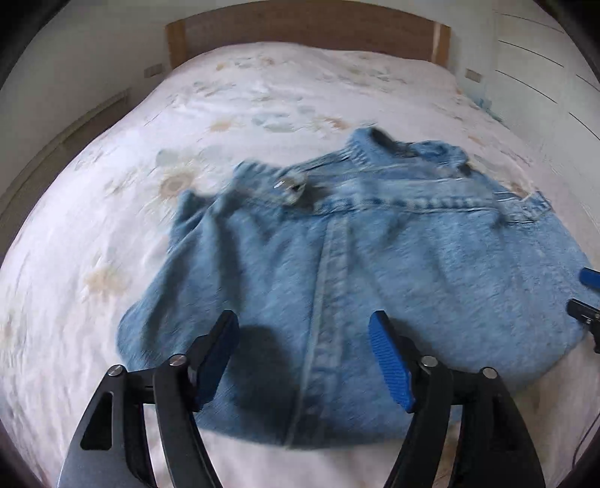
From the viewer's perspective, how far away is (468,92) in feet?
3.519

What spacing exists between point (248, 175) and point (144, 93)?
5.603ft

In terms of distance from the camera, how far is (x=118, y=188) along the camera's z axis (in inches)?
9.78

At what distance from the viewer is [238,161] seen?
0.886 ft

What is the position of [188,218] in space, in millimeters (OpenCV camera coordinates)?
(-98, -29, 180)

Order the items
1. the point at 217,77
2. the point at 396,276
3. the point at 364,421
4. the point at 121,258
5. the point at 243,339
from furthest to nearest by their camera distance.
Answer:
the point at 217,77 > the point at 121,258 > the point at 396,276 > the point at 243,339 > the point at 364,421

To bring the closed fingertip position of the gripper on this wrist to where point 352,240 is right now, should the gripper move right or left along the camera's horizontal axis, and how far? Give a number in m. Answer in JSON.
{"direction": "right", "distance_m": 0.037}

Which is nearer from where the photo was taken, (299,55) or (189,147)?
(189,147)

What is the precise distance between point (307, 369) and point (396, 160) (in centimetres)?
21.3

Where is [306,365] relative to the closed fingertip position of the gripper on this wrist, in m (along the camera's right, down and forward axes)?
(0.002, 0.026, -0.016)

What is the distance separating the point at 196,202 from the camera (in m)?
0.190

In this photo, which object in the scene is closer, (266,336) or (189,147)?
(266,336)

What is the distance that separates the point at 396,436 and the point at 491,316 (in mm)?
114

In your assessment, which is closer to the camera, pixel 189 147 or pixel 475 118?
pixel 189 147

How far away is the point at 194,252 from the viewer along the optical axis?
0.510 feet

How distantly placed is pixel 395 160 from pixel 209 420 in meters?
0.270

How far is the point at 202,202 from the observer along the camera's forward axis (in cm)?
19.3

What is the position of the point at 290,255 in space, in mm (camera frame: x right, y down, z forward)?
(-9, 2, 162)

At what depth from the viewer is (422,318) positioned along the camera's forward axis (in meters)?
0.131

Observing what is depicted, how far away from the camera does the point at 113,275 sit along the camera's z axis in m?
0.165

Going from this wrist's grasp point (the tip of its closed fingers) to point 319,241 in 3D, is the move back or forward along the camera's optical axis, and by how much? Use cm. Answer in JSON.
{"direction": "forward", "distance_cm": 4.0}

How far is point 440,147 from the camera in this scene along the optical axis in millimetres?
259

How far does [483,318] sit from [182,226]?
0.247 m

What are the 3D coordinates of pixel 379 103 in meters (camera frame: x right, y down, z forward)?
(0.182, -0.352, 0.444)

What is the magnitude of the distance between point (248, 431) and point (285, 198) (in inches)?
6.55

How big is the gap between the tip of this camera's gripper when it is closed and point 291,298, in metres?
0.014

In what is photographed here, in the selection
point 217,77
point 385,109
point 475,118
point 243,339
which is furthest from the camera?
point 217,77
